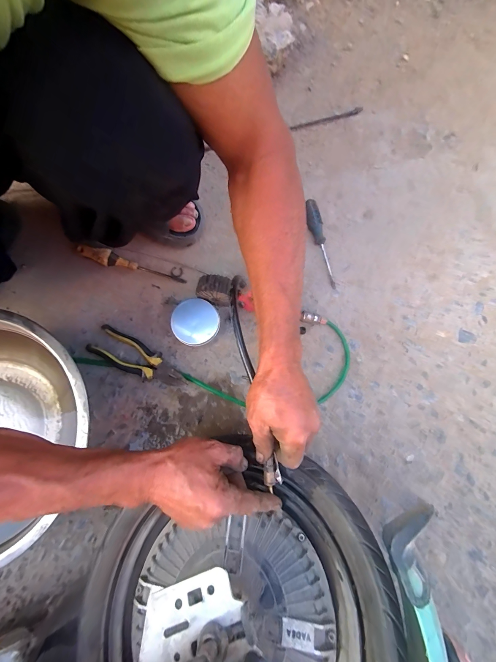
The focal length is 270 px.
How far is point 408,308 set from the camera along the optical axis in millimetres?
549

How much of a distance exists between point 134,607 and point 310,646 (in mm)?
187

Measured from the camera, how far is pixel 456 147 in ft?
2.056

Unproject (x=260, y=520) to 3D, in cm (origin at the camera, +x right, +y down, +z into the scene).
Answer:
(1.4, 21.8, 31.0)

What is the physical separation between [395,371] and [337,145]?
1.716ft

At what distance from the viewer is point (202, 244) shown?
55.7 cm

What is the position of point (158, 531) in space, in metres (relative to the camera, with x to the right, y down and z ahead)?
(-0.110, 0.246, 0.330)

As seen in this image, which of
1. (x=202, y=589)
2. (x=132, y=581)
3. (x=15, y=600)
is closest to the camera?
(x=202, y=589)

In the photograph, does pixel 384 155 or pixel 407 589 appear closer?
pixel 407 589

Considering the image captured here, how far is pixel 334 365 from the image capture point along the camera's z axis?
0.518 meters

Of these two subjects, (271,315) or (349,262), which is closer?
(271,315)

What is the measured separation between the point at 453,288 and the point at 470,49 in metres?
0.654

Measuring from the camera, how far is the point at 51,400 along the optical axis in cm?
46.3

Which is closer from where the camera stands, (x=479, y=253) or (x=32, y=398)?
(x=32, y=398)

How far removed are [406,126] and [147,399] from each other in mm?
830

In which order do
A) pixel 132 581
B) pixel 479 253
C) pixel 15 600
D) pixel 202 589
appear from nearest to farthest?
pixel 202 589 < pixel 132 581 < pixel 15 600 < pixel 479 253

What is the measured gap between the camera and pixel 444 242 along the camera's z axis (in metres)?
0.580

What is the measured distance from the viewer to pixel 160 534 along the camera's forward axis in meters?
0.325

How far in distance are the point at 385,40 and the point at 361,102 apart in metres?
0.218

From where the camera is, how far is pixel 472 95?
2.149 feet

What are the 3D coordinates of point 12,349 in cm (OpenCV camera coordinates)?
(-41.1, 3.3, 46.5)

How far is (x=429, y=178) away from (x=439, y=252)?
0.180 metres

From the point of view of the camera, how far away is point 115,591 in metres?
0.306
